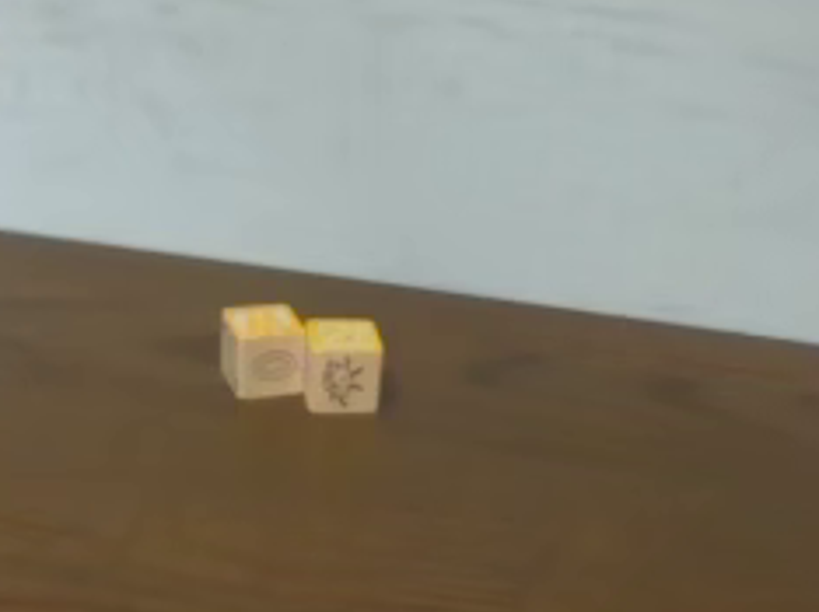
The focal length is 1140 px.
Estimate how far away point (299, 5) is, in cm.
53.3
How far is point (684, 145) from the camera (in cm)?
55.8
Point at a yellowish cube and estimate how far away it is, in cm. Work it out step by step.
Position in the image: (341, 337)
Endpoints: (344, 319), (344, 410)
Size in pixels = 410 - 319 = 91 px
Actual size ≈ 3.8 cm
Depth = focal length × actual size / size in pixels = 1140 × 3.8 / 91 = 47.6 cm
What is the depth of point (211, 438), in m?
0.45
